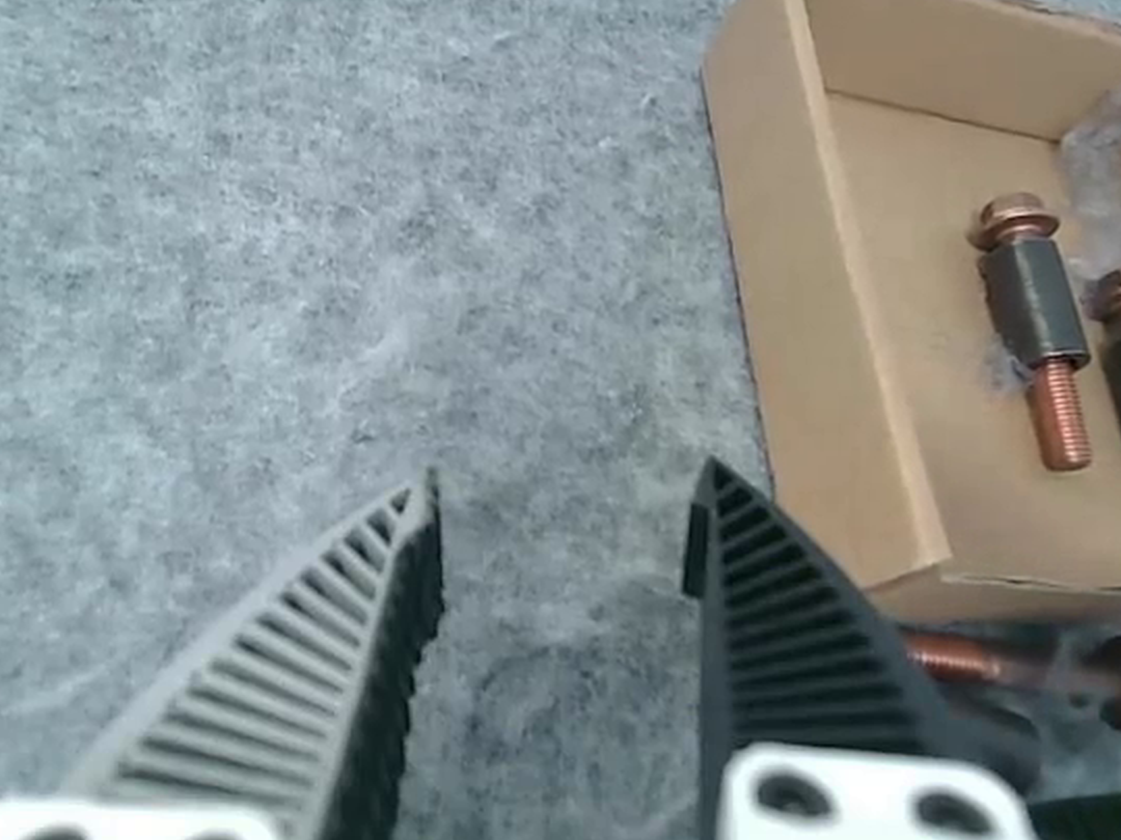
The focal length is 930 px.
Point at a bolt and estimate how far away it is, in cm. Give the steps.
Position in the image: (1022, 293)
Edges: (1003, 196), (1086, 465)
Span in pixels = √((1086 - 1003)² + (465 - 196)²) = 282 px
Real span ≈ 7.8 cm
Distance from the camera = focal length · real span / span in pixels = 930 · 7.8 / 282 = 25.7 cm
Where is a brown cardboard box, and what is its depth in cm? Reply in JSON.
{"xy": [885, 96], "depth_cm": 27.5}
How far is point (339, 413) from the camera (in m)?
0.186
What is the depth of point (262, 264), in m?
0.197
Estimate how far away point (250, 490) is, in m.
0.173
